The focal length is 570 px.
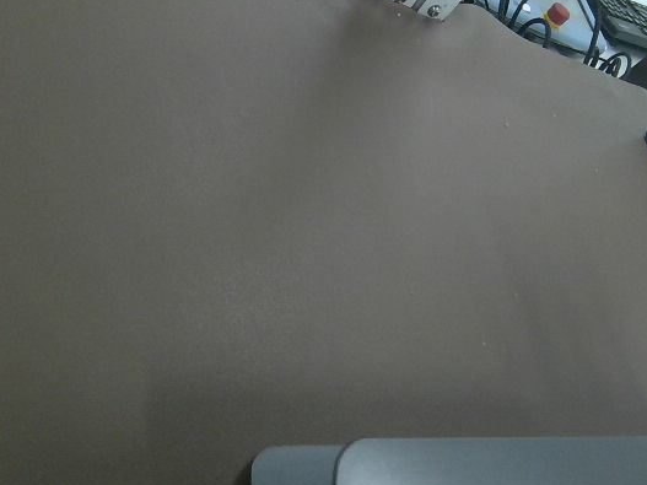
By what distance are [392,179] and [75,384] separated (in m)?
0.207

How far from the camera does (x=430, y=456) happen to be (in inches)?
9.63

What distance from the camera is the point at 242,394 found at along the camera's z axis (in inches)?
8.92

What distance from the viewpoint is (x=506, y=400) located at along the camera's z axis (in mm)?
297

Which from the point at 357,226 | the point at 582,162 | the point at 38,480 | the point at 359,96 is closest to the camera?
the point at 38,480

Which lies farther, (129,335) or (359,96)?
(359,96)

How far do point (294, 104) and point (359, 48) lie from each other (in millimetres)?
89

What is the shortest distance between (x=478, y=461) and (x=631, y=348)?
0.600 feet

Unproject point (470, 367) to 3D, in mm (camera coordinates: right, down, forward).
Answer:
(76, 65, 295)

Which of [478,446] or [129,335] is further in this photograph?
[478,446]

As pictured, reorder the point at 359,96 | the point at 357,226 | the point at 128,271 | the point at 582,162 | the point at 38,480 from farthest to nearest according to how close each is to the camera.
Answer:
the point at 582,162 > the point at 359,96 > the point at 357,226 > the point at 128,271 > the point at 38,480

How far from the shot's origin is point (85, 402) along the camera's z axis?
19.7cm

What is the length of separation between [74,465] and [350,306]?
0.137 m

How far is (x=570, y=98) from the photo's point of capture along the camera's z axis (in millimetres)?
515

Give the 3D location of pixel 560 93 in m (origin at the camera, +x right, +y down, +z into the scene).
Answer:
(0.211, -0.133, 0.510)

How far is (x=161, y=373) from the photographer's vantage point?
21.5 cm

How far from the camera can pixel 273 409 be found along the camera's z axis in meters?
0.230

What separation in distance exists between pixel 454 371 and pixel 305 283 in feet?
0.298

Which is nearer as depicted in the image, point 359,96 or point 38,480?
point 38,480

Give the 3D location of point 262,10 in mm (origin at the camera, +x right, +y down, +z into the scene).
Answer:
(-38, -143, 353)

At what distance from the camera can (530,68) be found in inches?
19.87

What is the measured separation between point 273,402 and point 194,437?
0.036m

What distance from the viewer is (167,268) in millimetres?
237
